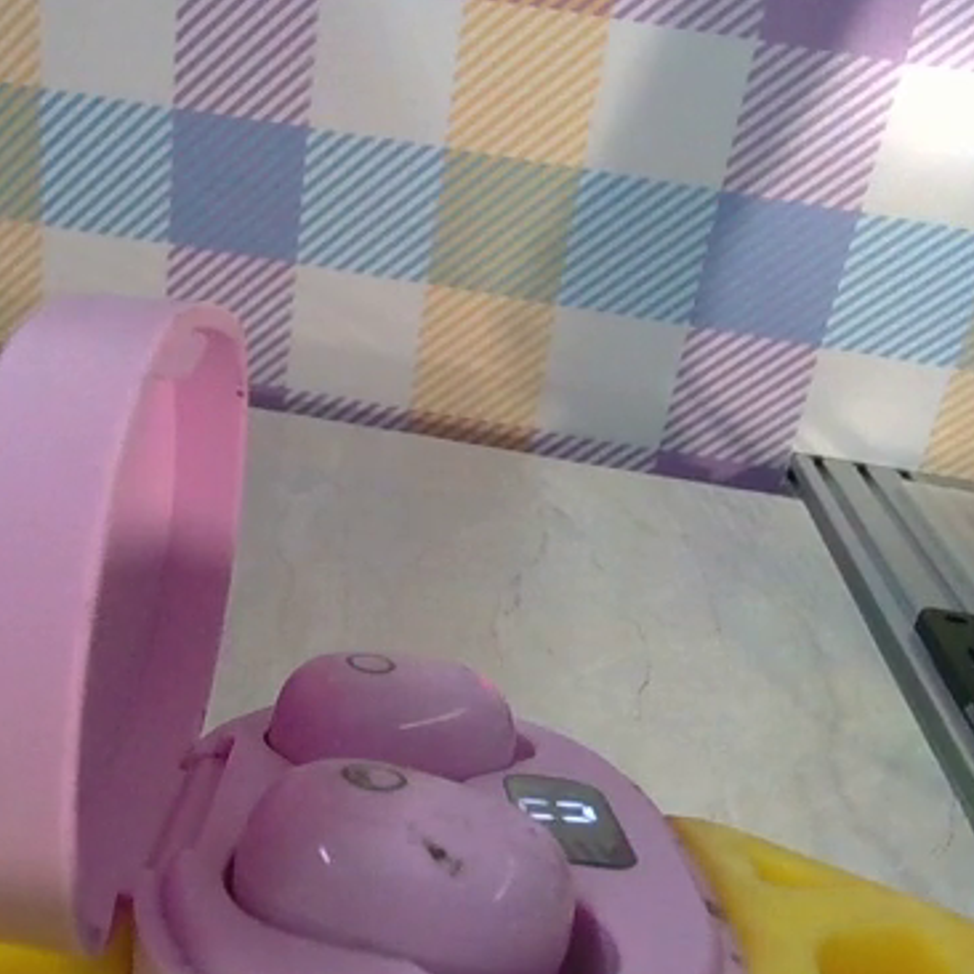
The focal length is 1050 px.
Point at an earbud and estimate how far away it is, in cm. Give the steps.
Position in the image: (381, 858)
Edges: (252, 817), (574, 920)
Size in the image = √((574 − 252)² + (920 − 817)²) = 338 px
Actual size ≈ 2.0 cm
Distance = focal length × actual size ÷ size in the image = 1050 × 2.0 ÷ 338 = 6.2 cm
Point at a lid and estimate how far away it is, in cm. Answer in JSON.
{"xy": [86, 530], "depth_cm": 4.7}
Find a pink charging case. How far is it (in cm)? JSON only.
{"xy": [17, 855], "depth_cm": 5.1}
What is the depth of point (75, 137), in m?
0.680
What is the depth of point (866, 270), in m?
0.662
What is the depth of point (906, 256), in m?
0.657
